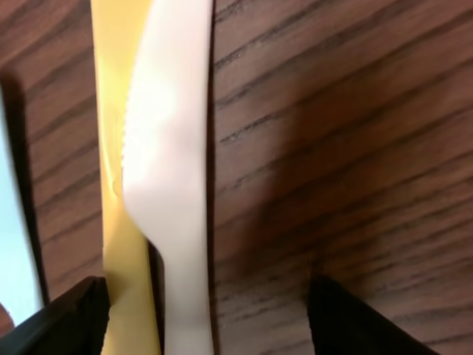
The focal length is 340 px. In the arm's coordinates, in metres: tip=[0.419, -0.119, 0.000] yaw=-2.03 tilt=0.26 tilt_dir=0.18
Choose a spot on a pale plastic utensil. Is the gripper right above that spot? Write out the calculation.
Pale plastic utensil: at (164, 152)
Where the gripper would land: (205, 283)
Offset right in the image: about -0.011 m
Offset up in the image: about 0.039 m
Image right, in the arm's axes = (cos(yaw), sin(yaw)) = (cos(-2.03), sin(-2.03)) = (-0.443, -0.896)
Image up, in the arm's axes = (-sin(yaw), cos(yaw)) = (0.896, -0.443)
Move = offset right * image right + offset up * image up = -0.011 * (-0.443, -0.896) + 0.039 * (0.896, -0.443) = (0.040, -0.007) m
New position = tip + move = (0.419, -0.119) + (0.040, -0.007) = (0.459, -0.126) m
Length of the move = sqrt(0.040^2 + (-0.007)^2) = 0.041 m
Lined up (within 0.02 m)? 0.041 >= 0.02, so no
